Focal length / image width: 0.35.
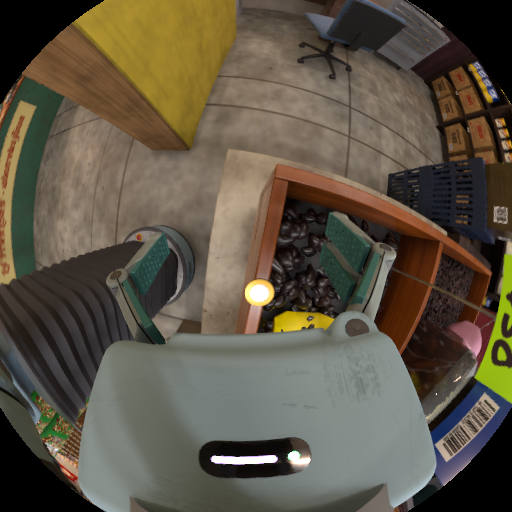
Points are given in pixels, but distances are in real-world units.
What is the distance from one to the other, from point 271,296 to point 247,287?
25 millimetres

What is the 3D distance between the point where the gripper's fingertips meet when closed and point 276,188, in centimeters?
5.7

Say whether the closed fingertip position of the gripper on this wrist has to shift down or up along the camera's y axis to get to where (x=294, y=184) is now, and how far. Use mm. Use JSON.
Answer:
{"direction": "up", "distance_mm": 55}

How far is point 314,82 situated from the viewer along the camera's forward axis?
3.010ft

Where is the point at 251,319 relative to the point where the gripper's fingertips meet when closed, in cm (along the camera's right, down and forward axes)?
(0.3, 7.6, 4.4)

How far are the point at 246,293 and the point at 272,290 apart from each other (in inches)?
0.96

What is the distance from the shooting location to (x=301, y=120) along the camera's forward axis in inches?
39.52

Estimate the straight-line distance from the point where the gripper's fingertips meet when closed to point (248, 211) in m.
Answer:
0.318

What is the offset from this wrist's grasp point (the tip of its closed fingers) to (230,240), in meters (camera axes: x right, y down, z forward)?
(-0.056, -0.027, 0.315)

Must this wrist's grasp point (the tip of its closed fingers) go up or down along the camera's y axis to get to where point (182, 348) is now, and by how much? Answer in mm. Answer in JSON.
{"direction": "down", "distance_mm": 35}

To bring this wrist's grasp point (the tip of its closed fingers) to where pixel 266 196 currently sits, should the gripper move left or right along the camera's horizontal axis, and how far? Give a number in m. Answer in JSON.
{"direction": "right", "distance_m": 0.019}

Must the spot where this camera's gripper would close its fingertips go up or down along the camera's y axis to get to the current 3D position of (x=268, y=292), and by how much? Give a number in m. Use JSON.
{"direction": "down", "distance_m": 0.046}

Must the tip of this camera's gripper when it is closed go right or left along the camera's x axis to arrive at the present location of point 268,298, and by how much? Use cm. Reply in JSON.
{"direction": "right", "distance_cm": 1.9}

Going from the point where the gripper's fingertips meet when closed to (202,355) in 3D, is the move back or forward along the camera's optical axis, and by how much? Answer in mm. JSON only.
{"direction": "back", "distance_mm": 95}

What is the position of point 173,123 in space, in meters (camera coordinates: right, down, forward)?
(-0.421, -0.675, 0.670)

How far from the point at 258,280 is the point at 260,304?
0.025 metres

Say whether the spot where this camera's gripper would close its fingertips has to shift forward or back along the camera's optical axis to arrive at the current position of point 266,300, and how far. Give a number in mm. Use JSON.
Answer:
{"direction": "forward", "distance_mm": 37}

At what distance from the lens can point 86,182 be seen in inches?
38.65

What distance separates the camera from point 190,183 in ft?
3.510

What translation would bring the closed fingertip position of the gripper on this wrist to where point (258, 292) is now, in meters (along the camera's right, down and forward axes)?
(0.010, 0.046, 0.035)
